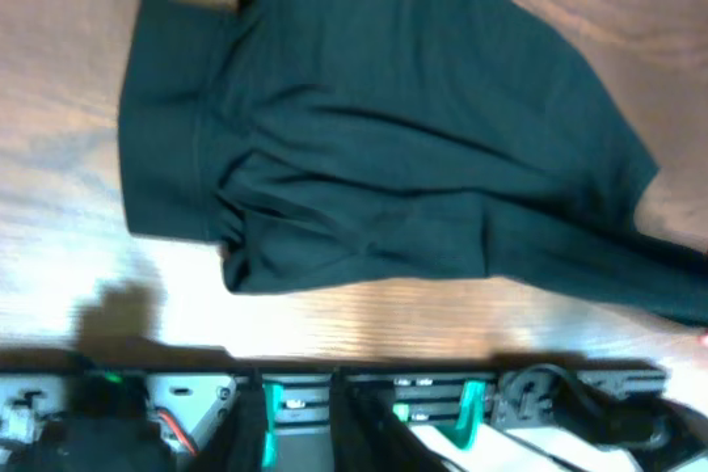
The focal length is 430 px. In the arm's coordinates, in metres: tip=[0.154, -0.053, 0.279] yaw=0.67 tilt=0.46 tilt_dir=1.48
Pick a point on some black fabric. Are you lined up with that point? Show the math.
Black fabric: pixel (370, 138)
Where the gripper would land: (186, 234)
Error right in the picture ≈ 0.168 m
Error up in the picture ≈ 0.086 m
Picture right, in the arm's axes = (cos(yaw), sin(yaw)) = (cos(0.67), sin(0.67)) = (0.784, 0.621)
Picture up, in the arm's axes = (-sin(yaw), cos(yaw)) = (-0.621, 0.784)
Move = error right * picture right + error up * picture up = 0.168 * (0.784, 0.621) + 0.086 * (-0.621, 0.784) = (0.078, 0.172) m
New position = tip + move = (0.154, -0.053) + (0.078, 0.172) = (0.232, 0.119) m
Length of the move = sqrt(0.078^2 + 0.172^2) = 0.189 m
Lined up (within 0.02 m)? 0.189 >= 0.02, so no
